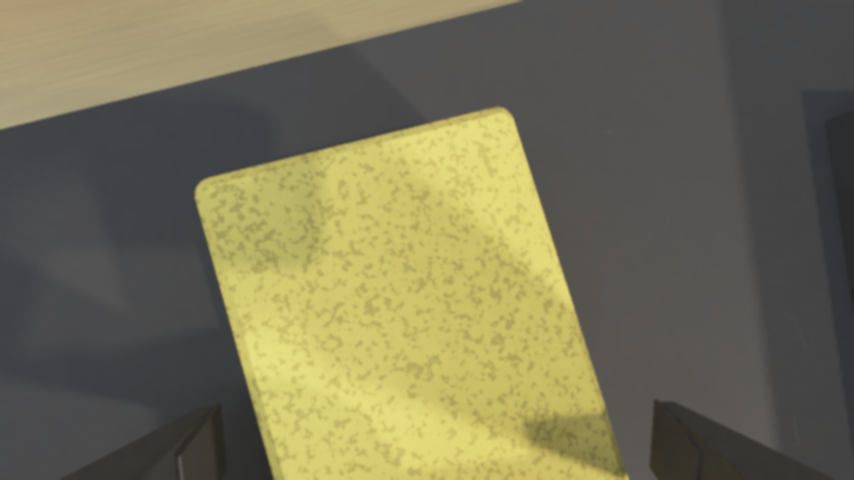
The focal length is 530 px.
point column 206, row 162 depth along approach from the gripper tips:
0.032 m
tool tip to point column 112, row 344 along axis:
0.015 m
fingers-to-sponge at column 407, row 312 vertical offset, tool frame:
Up: 0.030 m
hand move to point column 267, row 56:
Left: 0.045 m; up: 0.084 m; forward: 0.046 m
